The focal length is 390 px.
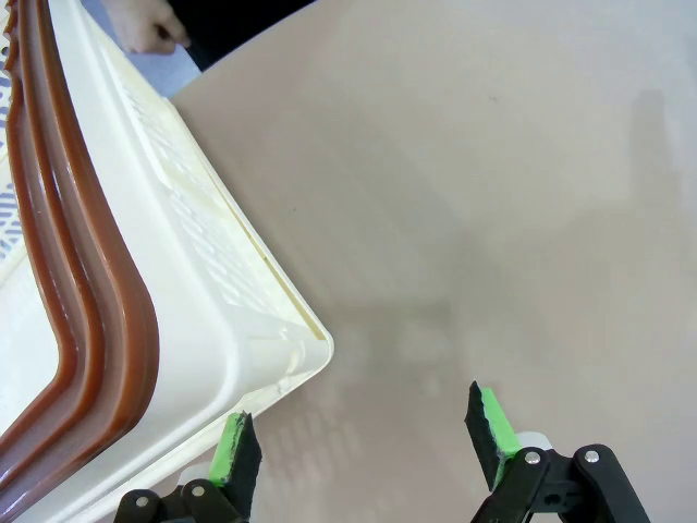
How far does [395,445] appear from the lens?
23.5 cm

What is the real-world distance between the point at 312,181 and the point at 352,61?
0.362 feet

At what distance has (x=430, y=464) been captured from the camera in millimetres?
231

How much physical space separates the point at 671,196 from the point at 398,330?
0.892 ft

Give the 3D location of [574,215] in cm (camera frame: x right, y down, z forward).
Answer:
(17.1, -4.0, 25.3)

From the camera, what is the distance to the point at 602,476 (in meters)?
0.07

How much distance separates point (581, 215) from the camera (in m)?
0.25

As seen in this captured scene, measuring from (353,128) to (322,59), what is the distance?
0.07 metres

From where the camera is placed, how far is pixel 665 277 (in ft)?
0.79

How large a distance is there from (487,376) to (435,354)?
39 millimetres

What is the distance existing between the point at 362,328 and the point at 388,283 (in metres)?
0.03

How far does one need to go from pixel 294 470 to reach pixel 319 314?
4.16 inches

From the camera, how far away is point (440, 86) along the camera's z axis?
27.7 centimetres

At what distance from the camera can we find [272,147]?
274 mm

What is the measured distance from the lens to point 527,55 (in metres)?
0.28

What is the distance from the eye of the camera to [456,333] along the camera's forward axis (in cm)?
24.5

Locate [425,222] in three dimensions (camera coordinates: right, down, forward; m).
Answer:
(0.057, -0.032, 0.259)

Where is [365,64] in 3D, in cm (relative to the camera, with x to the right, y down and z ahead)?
(2.0, -16.3, 28.4)
